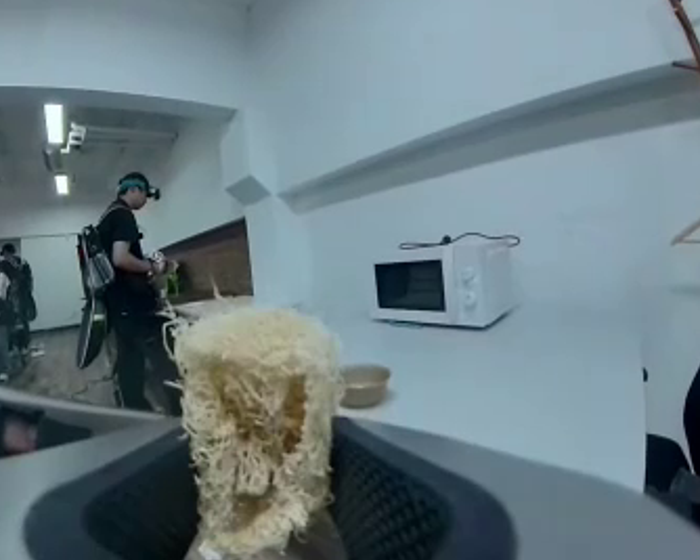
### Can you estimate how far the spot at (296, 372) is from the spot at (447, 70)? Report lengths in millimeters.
Approximately 1464 mm.

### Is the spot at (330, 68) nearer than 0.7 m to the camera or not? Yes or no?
no

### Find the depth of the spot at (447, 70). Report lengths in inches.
That's 46.5 in.

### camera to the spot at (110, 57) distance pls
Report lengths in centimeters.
Estimated at 124.1 cm.

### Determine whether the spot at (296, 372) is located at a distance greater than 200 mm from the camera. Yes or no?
no

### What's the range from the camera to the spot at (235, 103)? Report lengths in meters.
Close to 1.900 m.

